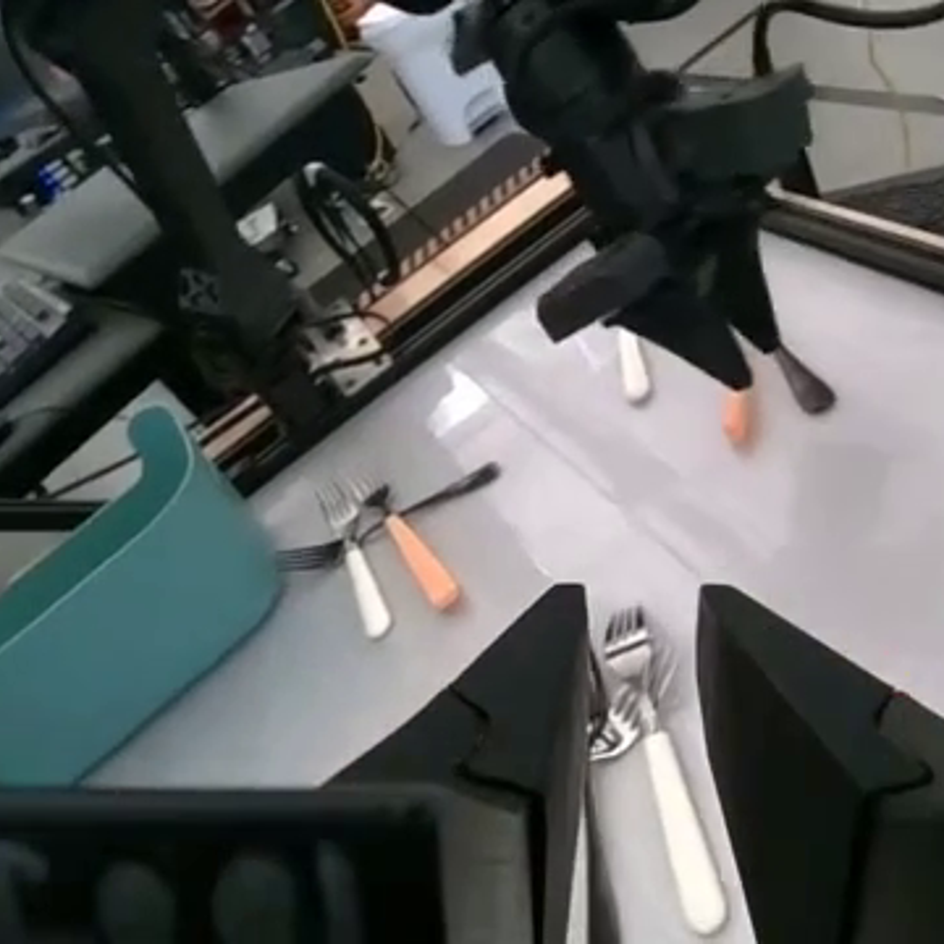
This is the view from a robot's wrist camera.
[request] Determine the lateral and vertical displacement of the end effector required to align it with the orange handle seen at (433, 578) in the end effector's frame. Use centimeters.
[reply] 9.2 cm to the left, then 18.9 cm down
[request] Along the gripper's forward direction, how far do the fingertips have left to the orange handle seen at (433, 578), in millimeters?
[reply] approx. 378 mm
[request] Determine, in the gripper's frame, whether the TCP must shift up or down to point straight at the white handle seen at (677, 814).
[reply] down
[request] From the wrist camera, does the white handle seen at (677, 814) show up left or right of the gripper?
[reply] right
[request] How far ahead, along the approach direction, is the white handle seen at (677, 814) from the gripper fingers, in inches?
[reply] approx. 7.7 in
